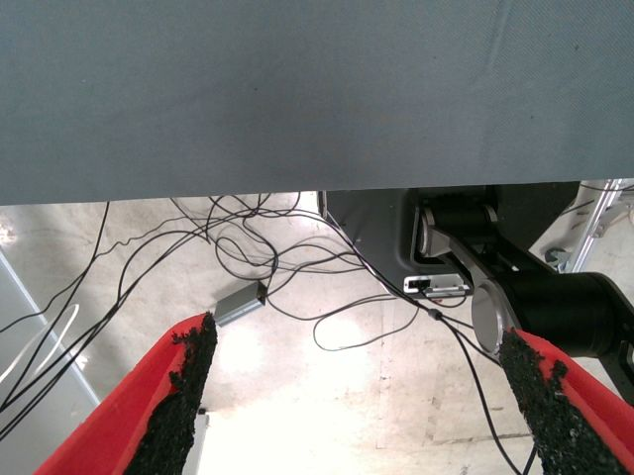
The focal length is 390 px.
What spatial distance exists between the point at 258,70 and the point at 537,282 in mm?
512

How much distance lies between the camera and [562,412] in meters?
0.072

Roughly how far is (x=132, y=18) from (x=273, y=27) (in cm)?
7.0

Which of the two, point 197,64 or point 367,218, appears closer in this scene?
point 197,64

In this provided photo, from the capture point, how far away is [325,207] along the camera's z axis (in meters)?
0.954

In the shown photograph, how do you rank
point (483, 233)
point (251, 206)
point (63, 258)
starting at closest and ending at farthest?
point (483, 233) → point (251, 206) → point (63, 258)

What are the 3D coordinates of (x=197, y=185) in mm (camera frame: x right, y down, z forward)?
(-79, -35, 242)

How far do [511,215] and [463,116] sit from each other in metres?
0.794

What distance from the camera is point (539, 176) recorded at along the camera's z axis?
0.247m

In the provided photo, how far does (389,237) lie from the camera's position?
37.27 inches

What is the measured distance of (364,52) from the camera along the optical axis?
7.94 inches

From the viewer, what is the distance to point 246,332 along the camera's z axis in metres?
1.642

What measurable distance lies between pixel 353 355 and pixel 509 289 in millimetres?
1305

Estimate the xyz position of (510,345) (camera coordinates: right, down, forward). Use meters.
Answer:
(0.044, 0.025, 0.090)

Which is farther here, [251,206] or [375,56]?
[251,206]

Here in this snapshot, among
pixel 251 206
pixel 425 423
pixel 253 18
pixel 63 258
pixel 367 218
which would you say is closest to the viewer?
pixel 253 18

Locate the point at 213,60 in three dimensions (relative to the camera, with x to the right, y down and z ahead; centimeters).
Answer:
(-5.8, -9.5, 20.1)

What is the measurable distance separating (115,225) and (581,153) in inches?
53.84

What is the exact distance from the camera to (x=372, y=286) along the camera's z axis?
4.960ft

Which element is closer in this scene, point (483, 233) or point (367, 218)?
point (483, 233)

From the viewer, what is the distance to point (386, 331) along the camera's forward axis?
1.666 meters

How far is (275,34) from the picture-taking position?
19.5 centimetres

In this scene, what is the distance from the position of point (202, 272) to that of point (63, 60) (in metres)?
1.286
